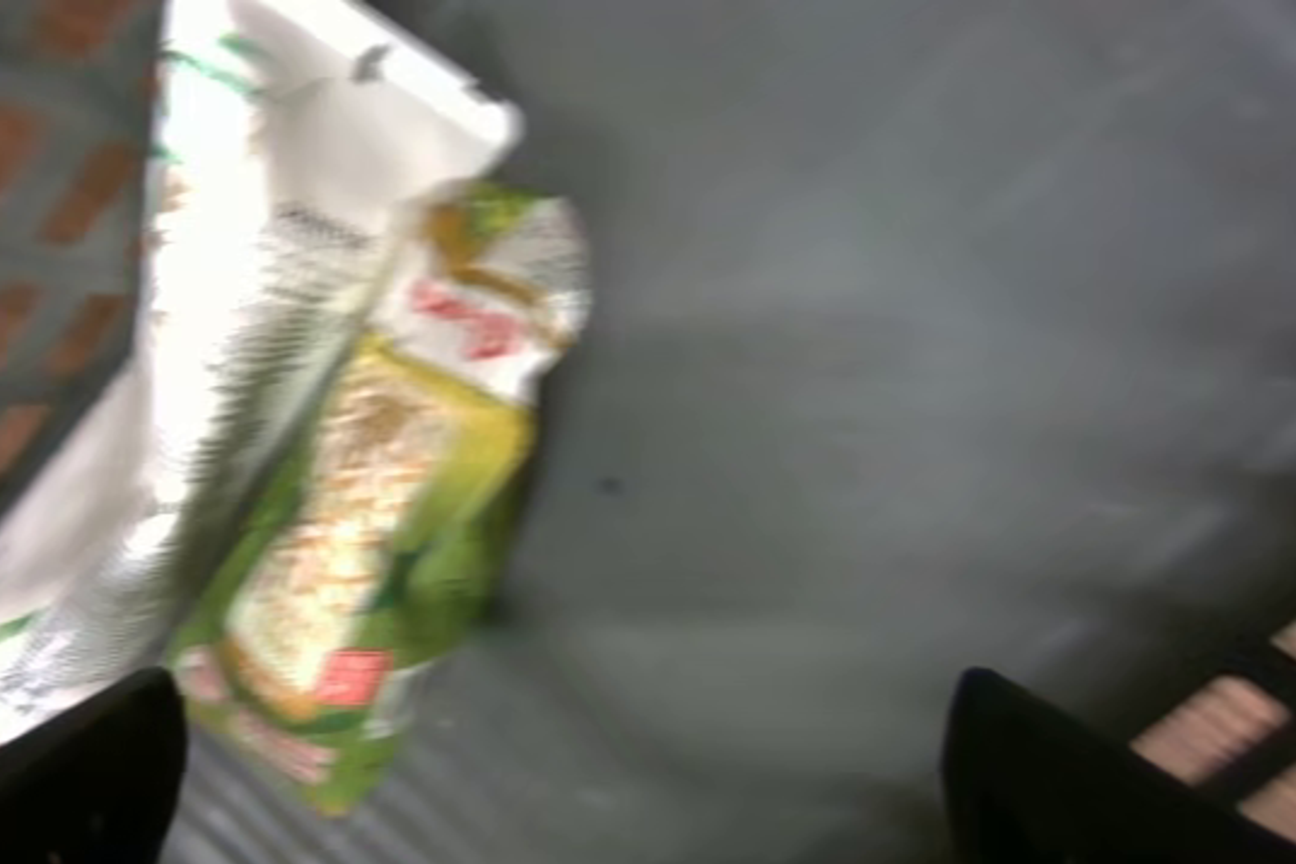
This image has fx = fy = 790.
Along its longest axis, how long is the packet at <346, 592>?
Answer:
0.135 m.
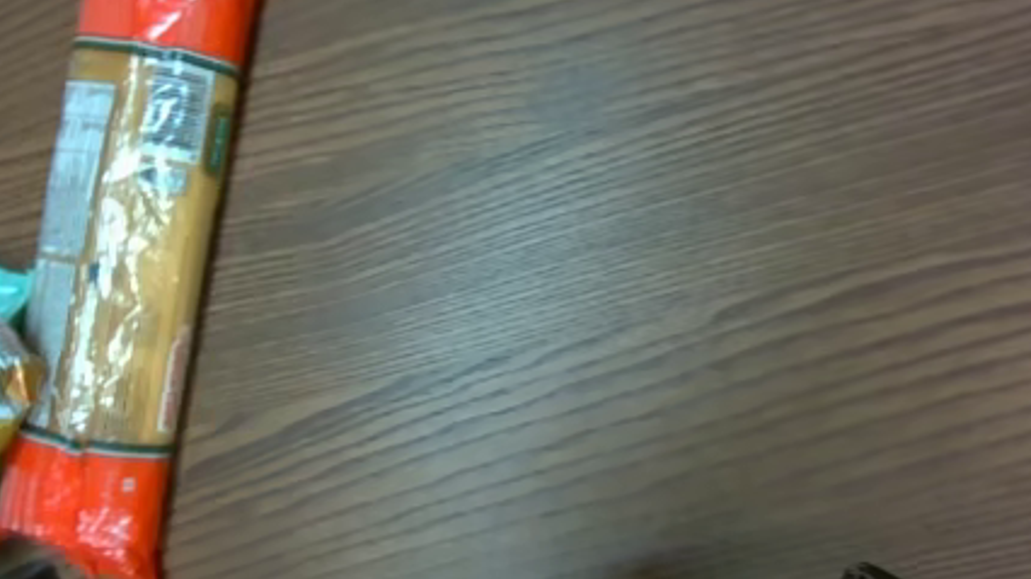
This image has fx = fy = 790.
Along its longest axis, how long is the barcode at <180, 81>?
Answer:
0.042 m.
